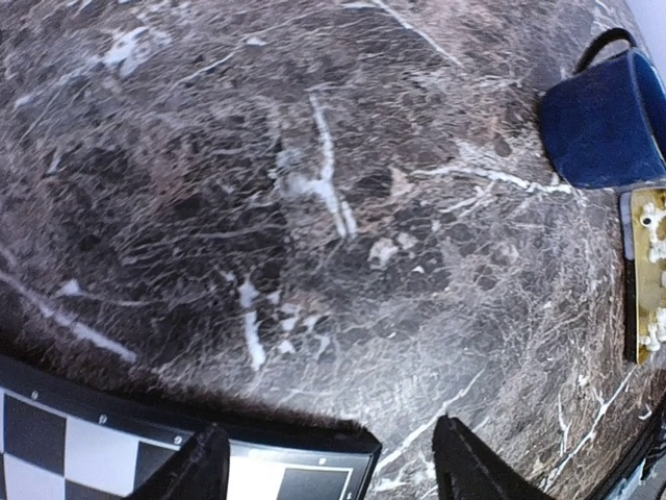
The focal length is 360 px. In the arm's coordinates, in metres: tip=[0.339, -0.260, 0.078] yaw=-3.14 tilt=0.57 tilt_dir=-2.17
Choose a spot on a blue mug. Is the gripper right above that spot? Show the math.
Blue mug: at (602, 117)
Where the gripper would land: (282, 378)
Offset right in the picture ~ 0.179 m
Offset up in the picture ~ 0.135 m
Picture right, in the arm's axes = (cos(yaw), sin(yaw)) = (cos(-3.14), sin(-3.14)) = (-1.000, -0.002)
Picture up, in the arm's axes = (-sin(yaw), cos(yaw)) = (0.002, -1.000)
Move = offset right * picture right + offset up * picture up = 0.179 * (-1.000, -0.002) + 0.135 * (0.002, -1.000) = (-0.179, -0.135) m
Target = tip + move = (0.339, -0.260) + (-0.179, -0.135) = (0.160, -0.395) m
Length of the move = sqrt((-0.179)**2 + (-0.135)**2) = 0.224 m
Lined up (within 0.02 m)? 0.224 >= 0.02, so no
